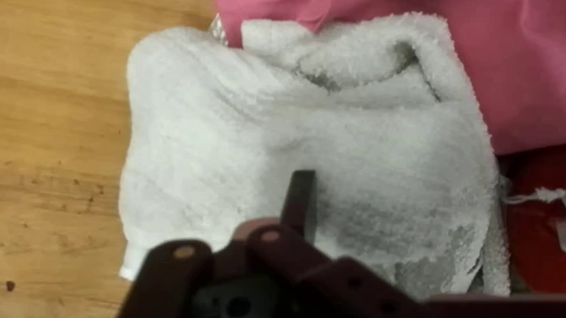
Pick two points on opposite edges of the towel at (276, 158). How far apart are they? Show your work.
True span ≈ 14.2 cm
Edge pixels: (126, 162), (493, 153)
Span in pixels = √((493 − 126)² + (162 − 153)²) = 367 px
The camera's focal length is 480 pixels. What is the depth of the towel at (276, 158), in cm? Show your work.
Distance = focal length × true span / span in pixels = 480 × 14.2 / 367 = 18.6 cm
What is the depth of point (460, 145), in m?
0.173
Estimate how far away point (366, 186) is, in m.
0.168
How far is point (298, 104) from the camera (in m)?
0.180
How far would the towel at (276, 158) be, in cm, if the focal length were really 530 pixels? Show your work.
Distance = focal length × true span / span in pixels = 530 × 14.2 / 367 = 20.5 cm
